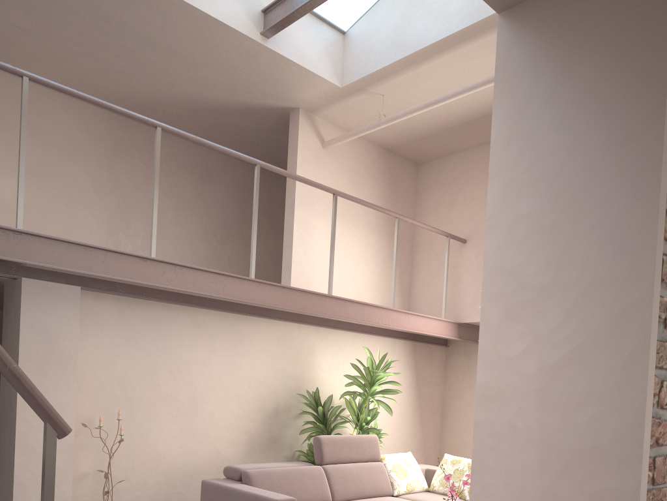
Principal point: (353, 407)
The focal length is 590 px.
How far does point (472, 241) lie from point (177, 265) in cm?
374

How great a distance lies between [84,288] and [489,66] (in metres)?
3.92

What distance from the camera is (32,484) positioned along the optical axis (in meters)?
4.27

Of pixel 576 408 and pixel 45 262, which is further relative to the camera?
pixel 45 262

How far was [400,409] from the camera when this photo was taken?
7329 millimetres

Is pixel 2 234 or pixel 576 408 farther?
pixel 2 234

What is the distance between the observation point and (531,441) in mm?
1295

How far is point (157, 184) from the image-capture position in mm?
4258

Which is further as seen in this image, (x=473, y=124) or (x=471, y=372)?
(x=471, y=372)

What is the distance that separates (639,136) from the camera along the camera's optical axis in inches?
45.1

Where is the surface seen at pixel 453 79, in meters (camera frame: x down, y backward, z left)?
(-3.01, -5.42, -0.91)

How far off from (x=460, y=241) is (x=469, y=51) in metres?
2.17

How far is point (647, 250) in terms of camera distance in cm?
113

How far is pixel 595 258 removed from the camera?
120cm

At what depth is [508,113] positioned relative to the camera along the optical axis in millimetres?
1354

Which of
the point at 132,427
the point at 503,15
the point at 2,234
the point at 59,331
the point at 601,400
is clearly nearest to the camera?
the point at 601,400

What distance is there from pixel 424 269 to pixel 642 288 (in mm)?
6393

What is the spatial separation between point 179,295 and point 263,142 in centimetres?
289

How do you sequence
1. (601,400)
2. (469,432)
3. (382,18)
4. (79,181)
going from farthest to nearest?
(469,432), (79,181), (382,18), (601,400)

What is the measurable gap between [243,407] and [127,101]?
348cm

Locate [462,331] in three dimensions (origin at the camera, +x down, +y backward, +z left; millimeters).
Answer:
(-912, -6960, -1288)

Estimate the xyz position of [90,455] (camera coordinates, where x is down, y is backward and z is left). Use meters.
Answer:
(0.37, -4.73, 2.11)

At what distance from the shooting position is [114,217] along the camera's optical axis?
258 inches
